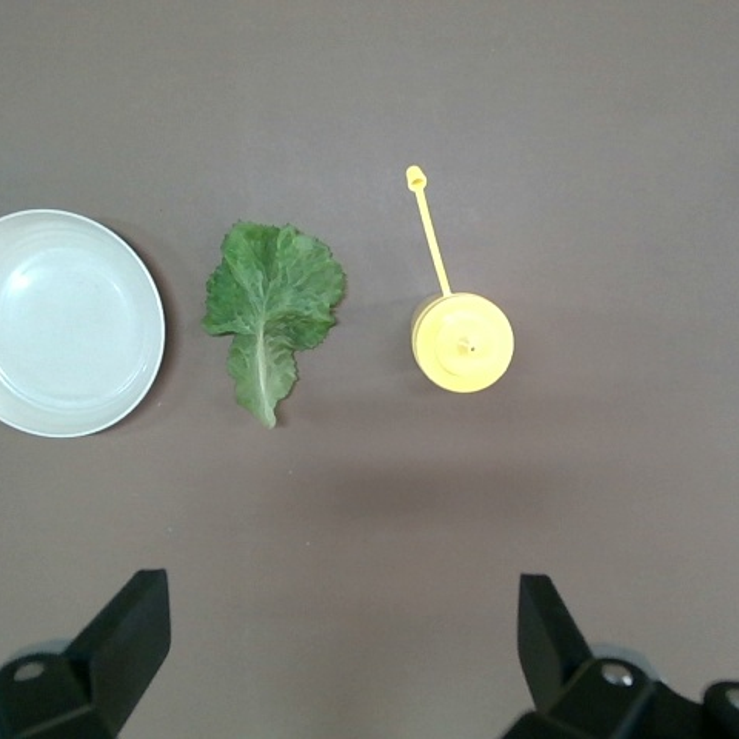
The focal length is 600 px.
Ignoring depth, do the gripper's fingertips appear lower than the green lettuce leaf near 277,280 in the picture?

Yes.

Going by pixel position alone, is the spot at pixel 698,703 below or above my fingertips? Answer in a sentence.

The spot at pixel 698,703 appears below the fingertips in the picture.

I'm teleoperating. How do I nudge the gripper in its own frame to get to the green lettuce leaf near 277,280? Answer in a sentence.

Shift 81 mm left, 97 mm up and 365 mm forward.

